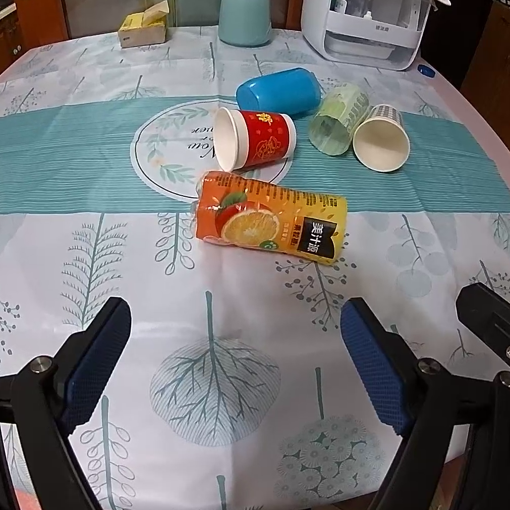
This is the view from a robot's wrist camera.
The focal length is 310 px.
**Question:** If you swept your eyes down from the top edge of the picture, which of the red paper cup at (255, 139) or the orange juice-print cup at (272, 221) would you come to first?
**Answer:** the red paper cup

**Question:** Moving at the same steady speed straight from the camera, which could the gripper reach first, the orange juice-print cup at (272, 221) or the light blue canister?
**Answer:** the orange juice-print cup

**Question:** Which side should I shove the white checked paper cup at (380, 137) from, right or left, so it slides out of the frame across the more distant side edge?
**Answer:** right

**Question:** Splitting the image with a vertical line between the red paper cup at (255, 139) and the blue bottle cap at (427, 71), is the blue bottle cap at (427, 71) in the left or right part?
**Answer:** right

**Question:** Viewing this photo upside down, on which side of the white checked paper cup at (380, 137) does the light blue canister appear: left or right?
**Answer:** right

